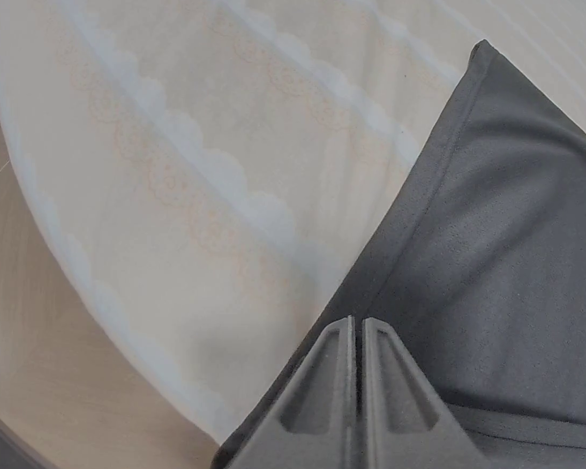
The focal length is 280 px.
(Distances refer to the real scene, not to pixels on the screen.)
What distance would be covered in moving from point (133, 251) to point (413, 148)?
0.457ft

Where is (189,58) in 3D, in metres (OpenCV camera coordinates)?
(-0.059, -0.090, 0.129)

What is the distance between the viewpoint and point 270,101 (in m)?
0.13

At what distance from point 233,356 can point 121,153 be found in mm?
98

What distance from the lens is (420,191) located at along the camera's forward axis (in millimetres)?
124

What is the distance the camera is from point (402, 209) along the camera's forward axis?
122 millimetres

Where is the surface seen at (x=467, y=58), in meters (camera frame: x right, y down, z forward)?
(0.125, -0.129, 0.151)

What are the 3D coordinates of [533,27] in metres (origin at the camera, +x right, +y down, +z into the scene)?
(0.260, -0.227, 0.176)

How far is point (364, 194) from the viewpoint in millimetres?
124

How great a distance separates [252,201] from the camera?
0.12m

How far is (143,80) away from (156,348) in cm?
12.3

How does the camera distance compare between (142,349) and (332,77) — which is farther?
(332,77)

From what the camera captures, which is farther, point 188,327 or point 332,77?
point 332,77

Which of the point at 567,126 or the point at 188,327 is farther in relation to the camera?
the point at 567,126

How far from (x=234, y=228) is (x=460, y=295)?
0.346 ft

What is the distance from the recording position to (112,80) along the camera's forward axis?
0.12 metres

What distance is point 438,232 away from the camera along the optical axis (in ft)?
0.40

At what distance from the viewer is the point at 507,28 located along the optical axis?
168 millimetres

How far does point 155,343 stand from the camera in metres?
0.10

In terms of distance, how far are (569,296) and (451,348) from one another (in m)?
0.09

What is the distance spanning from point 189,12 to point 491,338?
0.807 feet
